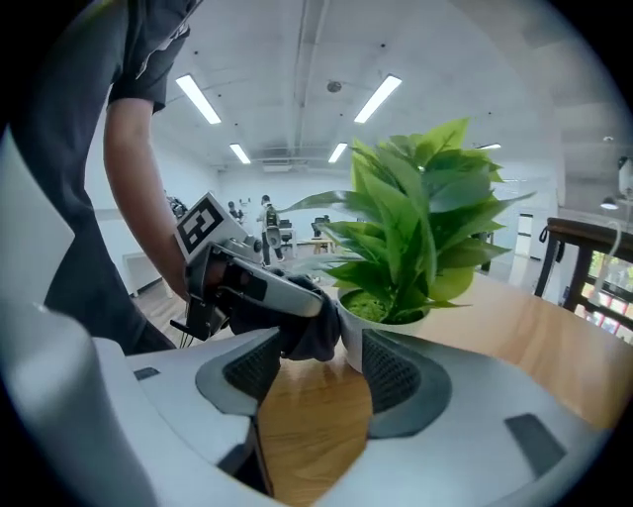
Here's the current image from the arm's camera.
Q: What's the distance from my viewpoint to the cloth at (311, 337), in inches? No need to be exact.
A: 6
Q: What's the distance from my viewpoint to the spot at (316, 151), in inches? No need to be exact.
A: 184
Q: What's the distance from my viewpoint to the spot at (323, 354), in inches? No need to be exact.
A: 7
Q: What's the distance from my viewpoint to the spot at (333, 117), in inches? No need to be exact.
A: 120
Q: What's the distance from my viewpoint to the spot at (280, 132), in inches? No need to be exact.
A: 134
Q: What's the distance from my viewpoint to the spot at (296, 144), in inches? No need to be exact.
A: 160
